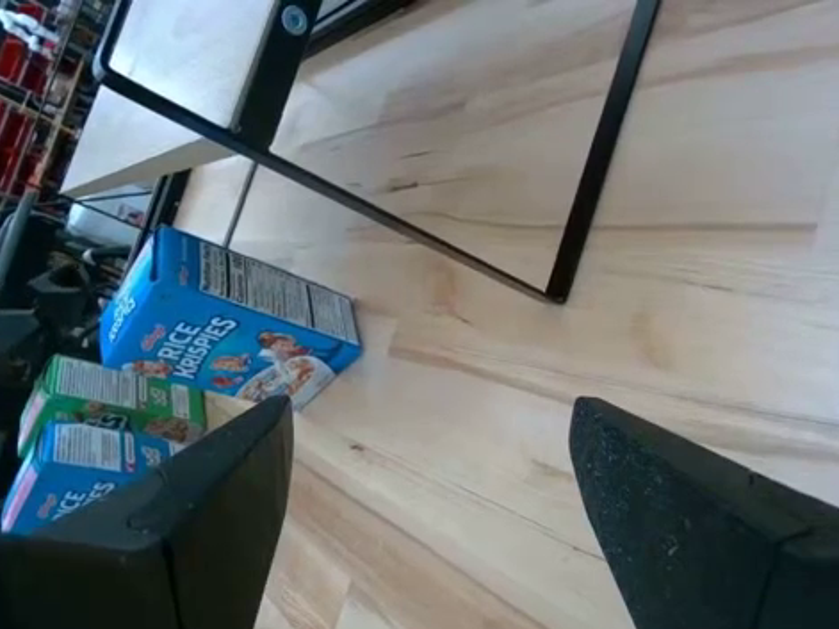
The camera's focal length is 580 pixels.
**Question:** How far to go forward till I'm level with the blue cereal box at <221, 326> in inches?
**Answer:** 6.9 inches

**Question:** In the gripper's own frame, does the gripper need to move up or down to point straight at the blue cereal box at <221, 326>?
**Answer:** down

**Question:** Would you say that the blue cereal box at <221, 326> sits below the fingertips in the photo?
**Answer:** no

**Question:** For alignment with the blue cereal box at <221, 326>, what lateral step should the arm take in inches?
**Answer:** 3.6 inches to the left

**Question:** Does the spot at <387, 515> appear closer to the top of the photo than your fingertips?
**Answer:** no

